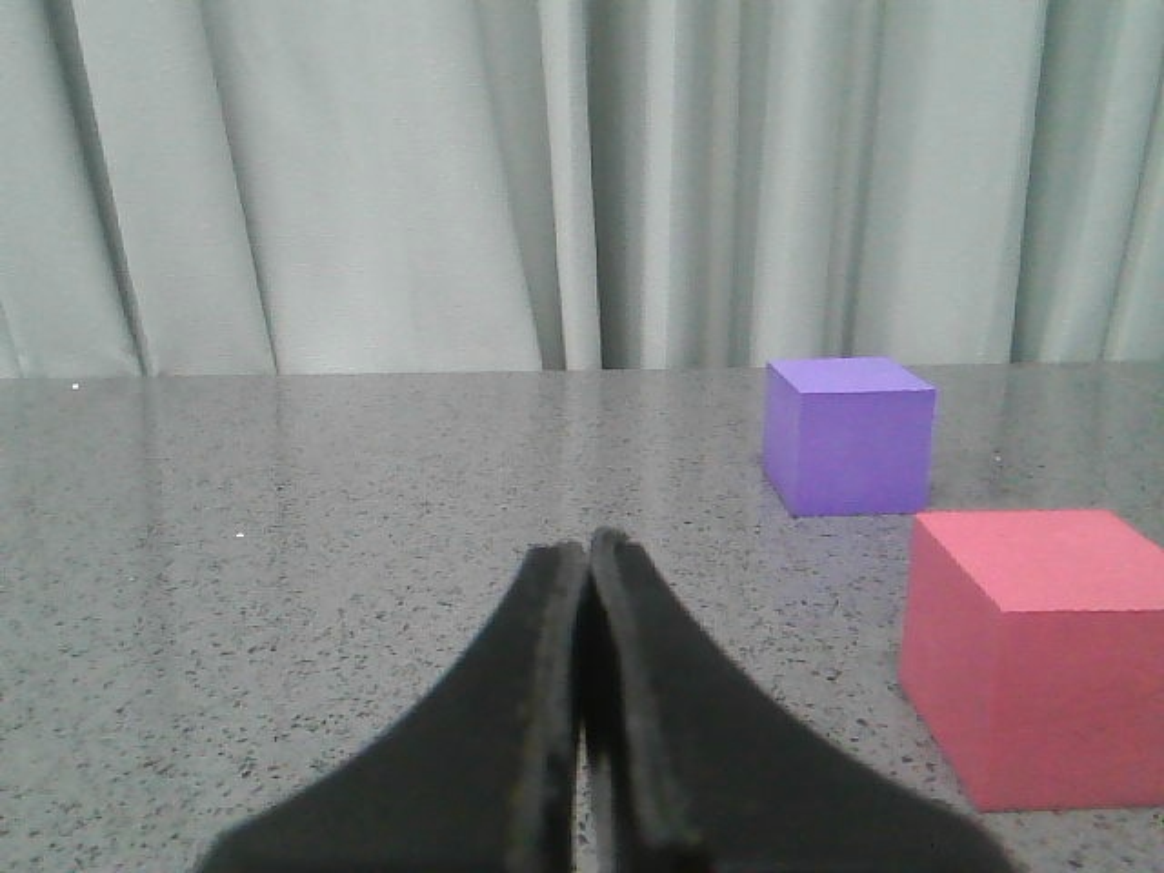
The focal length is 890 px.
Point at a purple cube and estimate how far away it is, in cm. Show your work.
Pixel: (850, 419)
Opposite edges: (764, 437), (930, 437)
Apparent span = 930 - 764 = 166 px
Actual span ≈ 8.0 cm
Distance = focal length × actual span / apparent span = 890 × 8.0 / 166 = 42.9 cm
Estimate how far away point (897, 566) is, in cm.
36.3
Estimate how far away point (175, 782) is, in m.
0.249
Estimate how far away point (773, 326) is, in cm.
67.5
